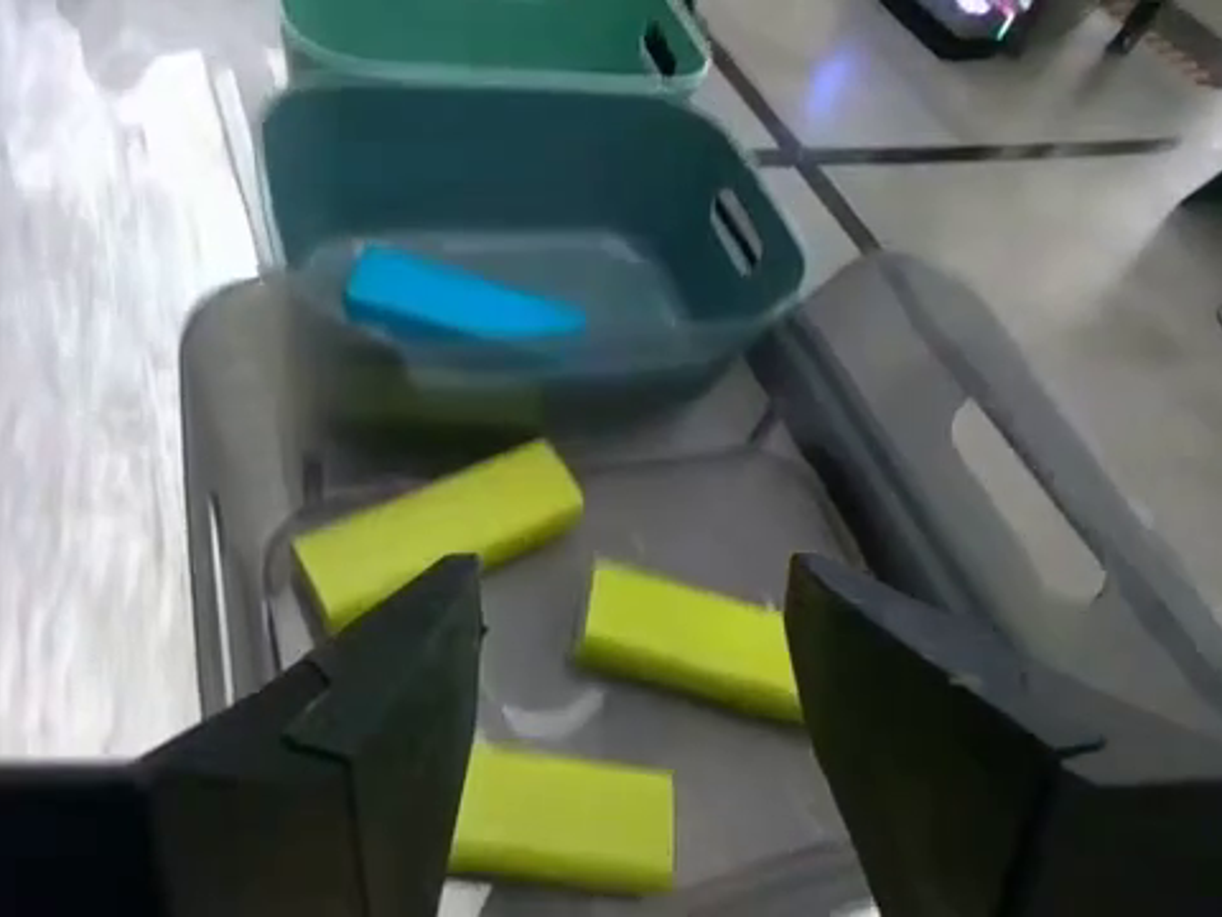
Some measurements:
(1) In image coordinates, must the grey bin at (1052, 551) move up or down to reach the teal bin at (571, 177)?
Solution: Up.
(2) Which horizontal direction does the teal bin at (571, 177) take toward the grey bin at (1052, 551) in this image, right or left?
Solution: Right.
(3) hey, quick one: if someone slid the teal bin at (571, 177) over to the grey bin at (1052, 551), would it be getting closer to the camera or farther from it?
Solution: Closer.
